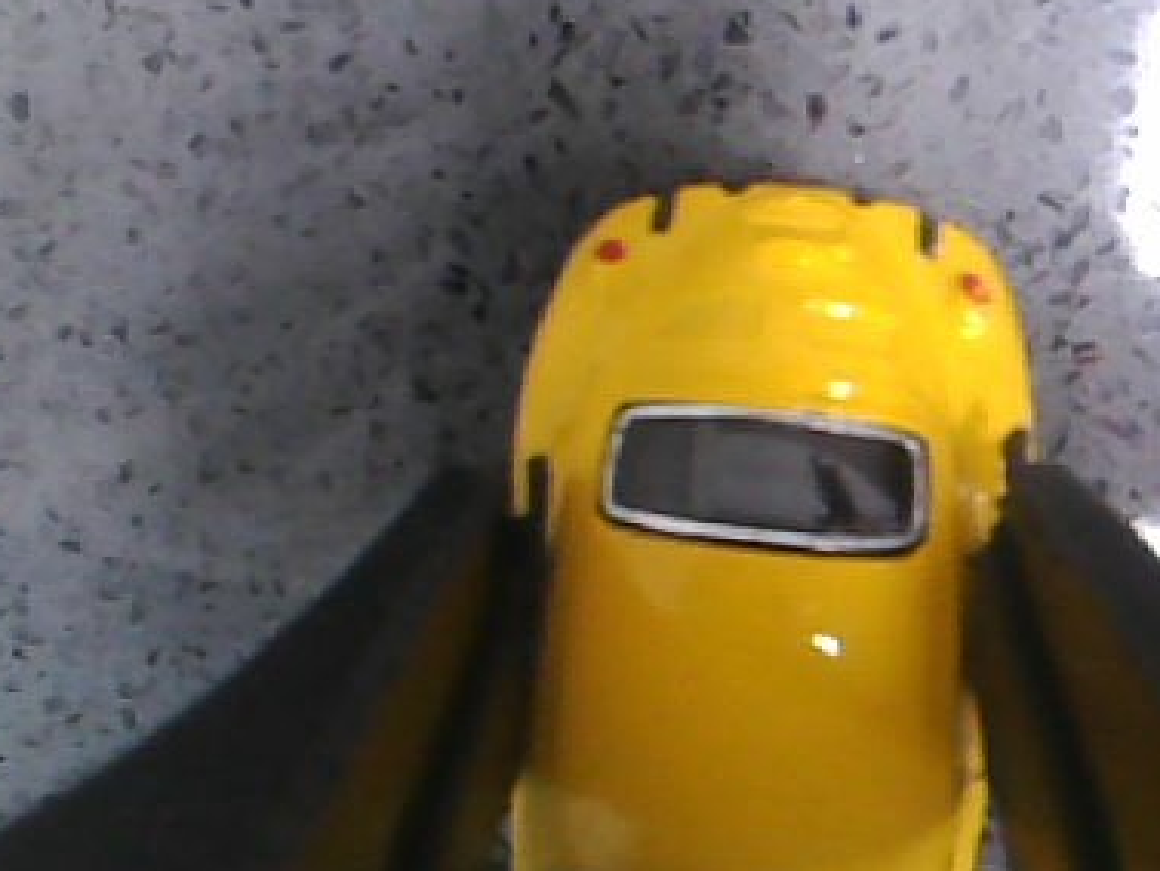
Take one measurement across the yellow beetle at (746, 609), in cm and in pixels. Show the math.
Actual size ≈ 3.2 cm
Opposite edges: (550, 599), (962, 620)
Size in the image = √((962 - 550)² + (620 - 599)²) = 413 px
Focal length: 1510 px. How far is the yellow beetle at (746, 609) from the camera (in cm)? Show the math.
Depth = focal length · actual size / size in the image = 1510 · 3.2 / 413 = 11.7 cm
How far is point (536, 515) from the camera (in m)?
0.12
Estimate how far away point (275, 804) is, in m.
0.07
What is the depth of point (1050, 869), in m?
0.10
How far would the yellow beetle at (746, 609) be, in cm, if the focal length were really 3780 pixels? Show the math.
Depth = focal length · actual size / size in the image = 3780 · 3.2 / 413 = 29.3 cm
